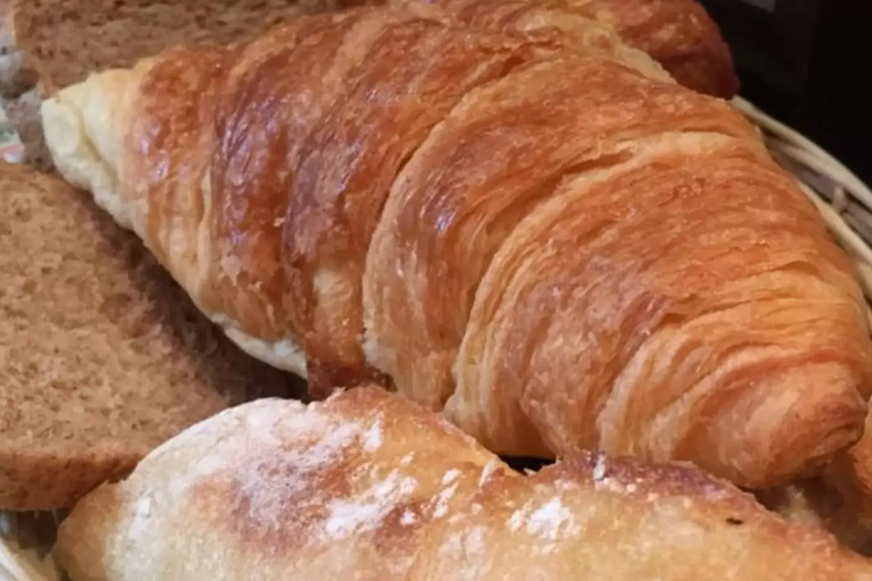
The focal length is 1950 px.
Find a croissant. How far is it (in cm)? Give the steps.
Pixel: (492, 232)
Edges: (50, 99), (869, 358)
Apparent size = √((869 - 50)² + (358 - 99)²) = 859 px
Physical size ≈ 16.4 cm
Depth = focal length · physical size / apparent size = 1950 · 16.4 / 859 = 37.2 cm
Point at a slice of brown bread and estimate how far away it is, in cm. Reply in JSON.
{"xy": [127, 27], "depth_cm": 45.5}
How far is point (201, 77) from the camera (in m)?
0.405
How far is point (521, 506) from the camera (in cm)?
31.4
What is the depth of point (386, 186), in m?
0.378
